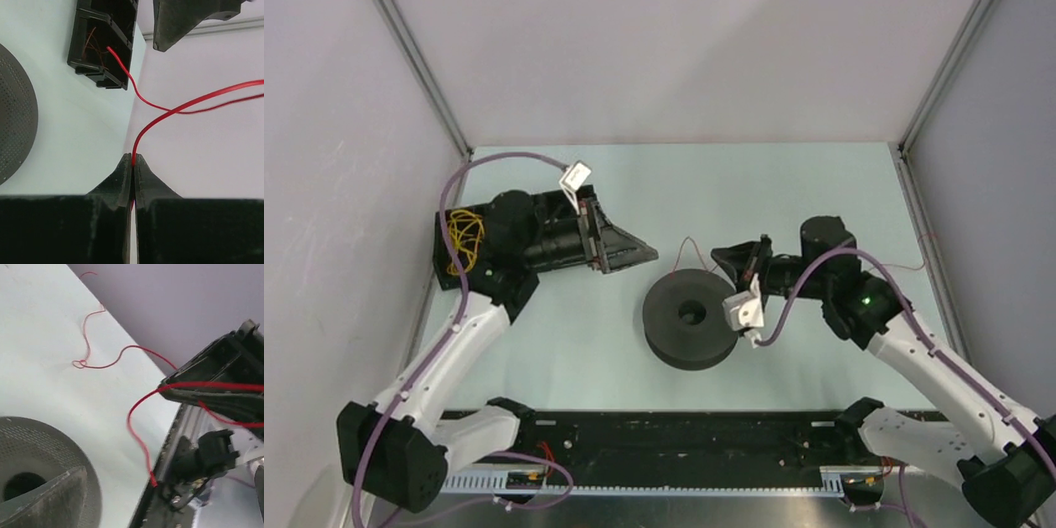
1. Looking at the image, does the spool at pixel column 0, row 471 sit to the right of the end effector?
nope
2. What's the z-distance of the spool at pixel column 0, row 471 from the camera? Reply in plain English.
From the lens, the spool at pixel column 0, row 471 is about 12.7 in away.
